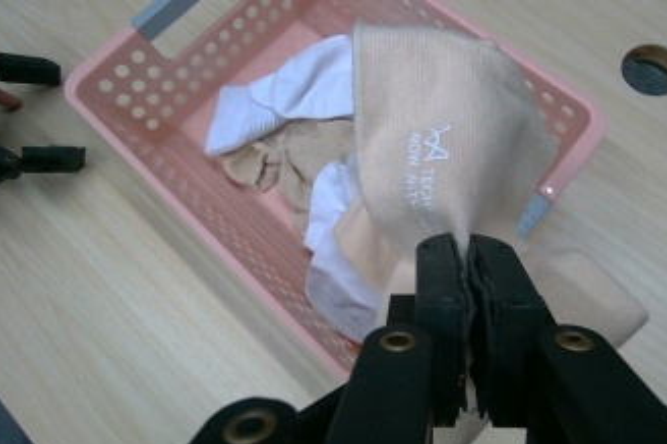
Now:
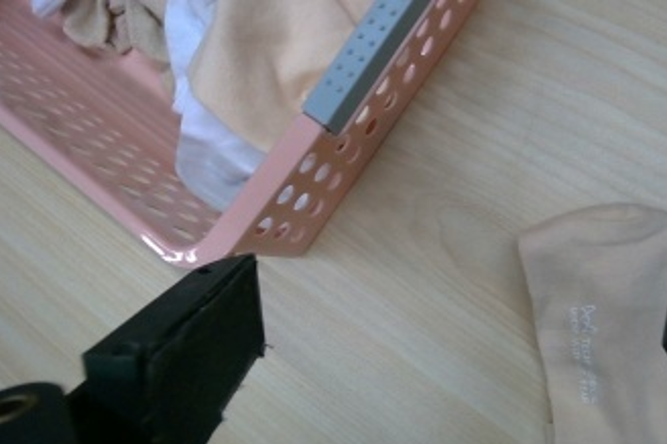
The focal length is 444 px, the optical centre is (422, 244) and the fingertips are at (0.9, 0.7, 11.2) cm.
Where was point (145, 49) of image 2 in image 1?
[290, 197]
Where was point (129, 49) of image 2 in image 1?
[268, 188]
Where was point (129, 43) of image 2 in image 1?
[271, 185]
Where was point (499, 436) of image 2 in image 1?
out of view
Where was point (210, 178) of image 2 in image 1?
[326, 301]
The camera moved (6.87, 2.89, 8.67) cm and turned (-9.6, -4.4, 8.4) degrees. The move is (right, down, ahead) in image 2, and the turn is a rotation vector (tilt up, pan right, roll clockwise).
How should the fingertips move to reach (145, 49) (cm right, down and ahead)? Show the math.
In image 1: (290, 197)
Lens distortion: small
Corrected for the turn = (290, 197) rotated by (9.6, 4.4, -8.4) degrees = (312, 139)
Disparity in x = 312 − 145 = 167 px
Pixels from centre = 312 − 422 = -110 px
Depth = (focal length × move right − pixels from centre × move ahead) ÷ disparity = (444 × 6.87 − (-110) × 8.67) ÷ 167 = (3050.28 − (-953.7)) ÷ 167 = 4003.98 ÷ 167 = 24.0 cm
Right of the camera ≈ -15.2 cm
Down from the camera ≈ -10.6 cm
From the fingertips = (right, down, depth) − fingertips = (-15.2, -10.6, 24.0) − (0.9, 0.7, 11.2) = (-16.1, -11.3, 12.8) cm
Between the fingers? no
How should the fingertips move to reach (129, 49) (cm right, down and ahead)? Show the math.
In image 1: (268, 188)
Lens distortion: small
Corrected for the turn = (268, 188) rotated by (9.6, 4.4, -8.4) degrees = (289, 134)
Disparity in x = 289 − 129 = 160 px
Pixels from centre = 289 − 422 = -133 px
Depth = (focal length × move right − pixels from centre × move ahead) ÷ disparity = (444 × 6.87 − (-133) × 8.67) ÷ 160 = (3050.28 − (-1153.11)) ÷ 160 = 4203.39 ÷ 160 = 26.3 cm
Right of the camera ≈ -17.6 cm
Down from the camera ≈ -11.6 cm
From the fingertips = (right, down, depth) − fingertips = (-17.6, -11.6, 26.3) − (0.9, 0.7, 11.2) = (-18.5, -12.3, 15.1) cm
Between the fingers? no
